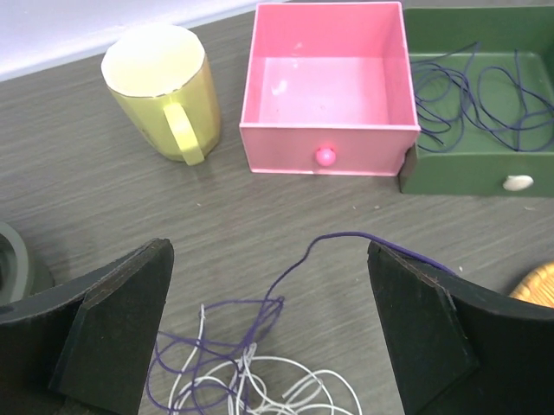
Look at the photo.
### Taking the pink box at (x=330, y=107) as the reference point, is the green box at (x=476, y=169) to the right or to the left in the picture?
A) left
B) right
B

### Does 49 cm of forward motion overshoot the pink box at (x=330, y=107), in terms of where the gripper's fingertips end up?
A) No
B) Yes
B

